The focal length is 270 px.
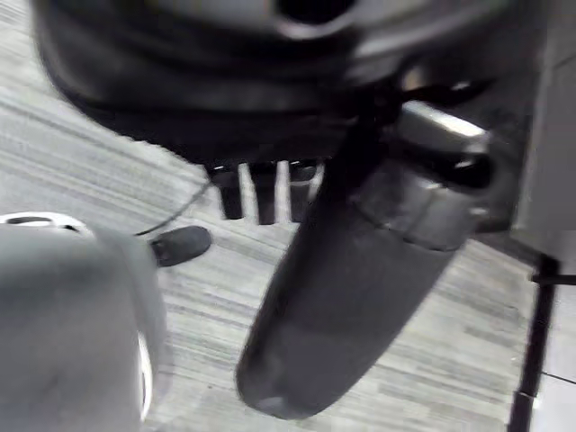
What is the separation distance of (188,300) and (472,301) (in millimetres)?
801

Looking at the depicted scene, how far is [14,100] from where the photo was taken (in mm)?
509

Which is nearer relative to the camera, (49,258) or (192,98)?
(192,98)

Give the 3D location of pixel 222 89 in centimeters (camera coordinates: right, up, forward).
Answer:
(-1.4, 2.4, 4.7)

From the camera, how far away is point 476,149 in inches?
1.79

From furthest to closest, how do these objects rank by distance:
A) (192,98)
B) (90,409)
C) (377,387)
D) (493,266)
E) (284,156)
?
(493,266) → (377,387) → (90,409) → (284,156) → (192,98)

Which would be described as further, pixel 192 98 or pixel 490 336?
pixel 490 336

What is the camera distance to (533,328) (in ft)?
2.834

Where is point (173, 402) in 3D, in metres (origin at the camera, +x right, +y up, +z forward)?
(-0.263, -0.360, 0.558)

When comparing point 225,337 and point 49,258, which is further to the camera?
point 225,337

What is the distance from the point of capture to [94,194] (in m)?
0.543

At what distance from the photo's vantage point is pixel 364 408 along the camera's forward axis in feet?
2.253

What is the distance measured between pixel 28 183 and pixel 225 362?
51.9 cm

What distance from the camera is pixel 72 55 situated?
0.162 ft

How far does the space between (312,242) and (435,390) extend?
2.974 feet

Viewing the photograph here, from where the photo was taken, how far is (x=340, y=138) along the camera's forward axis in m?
0.069

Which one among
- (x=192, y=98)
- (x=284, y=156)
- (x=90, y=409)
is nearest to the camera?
(x=192, y=98)

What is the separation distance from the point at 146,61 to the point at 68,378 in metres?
0.181

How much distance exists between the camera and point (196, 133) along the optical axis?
6.2 cm

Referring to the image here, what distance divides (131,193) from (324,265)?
0.620m

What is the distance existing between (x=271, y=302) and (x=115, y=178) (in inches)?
24.33

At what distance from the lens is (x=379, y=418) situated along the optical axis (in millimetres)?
698

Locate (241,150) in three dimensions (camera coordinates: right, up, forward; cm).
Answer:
(-1.6, 2.1, 7.4)
